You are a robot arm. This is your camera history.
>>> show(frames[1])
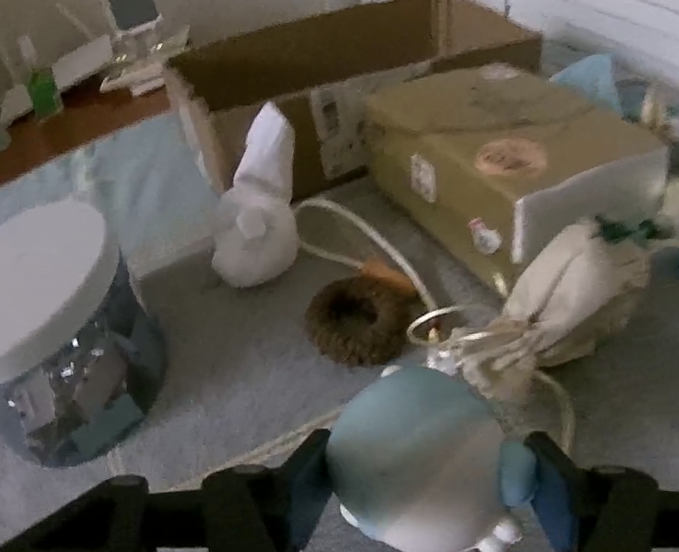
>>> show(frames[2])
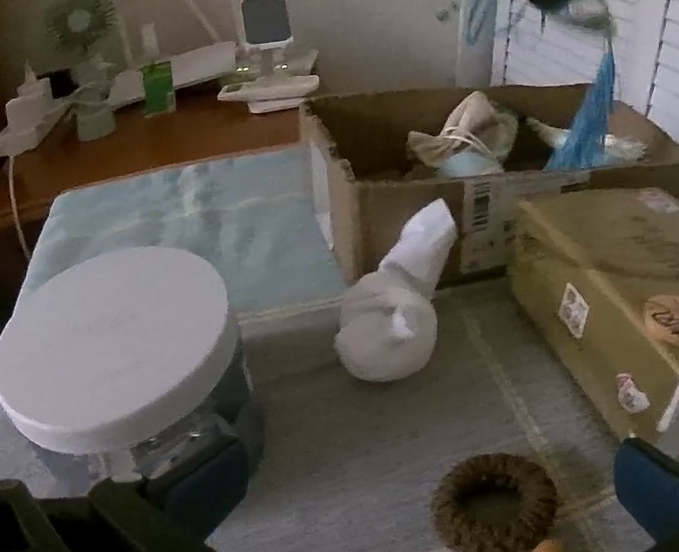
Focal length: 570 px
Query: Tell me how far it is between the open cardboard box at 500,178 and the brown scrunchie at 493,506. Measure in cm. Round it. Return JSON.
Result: {"result_cm": 16}
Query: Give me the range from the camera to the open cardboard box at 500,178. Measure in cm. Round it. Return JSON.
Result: {"result_cm": 27}
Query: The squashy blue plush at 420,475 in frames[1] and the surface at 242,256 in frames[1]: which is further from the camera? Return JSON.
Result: {"result": "surface at 242,256 in frames[1]"}
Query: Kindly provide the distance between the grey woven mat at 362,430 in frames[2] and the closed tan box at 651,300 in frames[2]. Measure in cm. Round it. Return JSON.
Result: {"result_cm": 13}
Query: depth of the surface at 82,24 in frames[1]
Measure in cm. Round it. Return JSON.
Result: {"result_cm": 84}
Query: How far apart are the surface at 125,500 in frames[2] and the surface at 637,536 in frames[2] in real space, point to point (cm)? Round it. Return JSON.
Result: {"result_cm": 18}
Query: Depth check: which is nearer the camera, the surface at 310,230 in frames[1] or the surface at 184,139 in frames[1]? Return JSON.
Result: {"result": "surface at 310,230 in frames[1]"}
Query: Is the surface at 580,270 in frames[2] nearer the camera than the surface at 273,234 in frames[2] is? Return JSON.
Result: {"result": true}
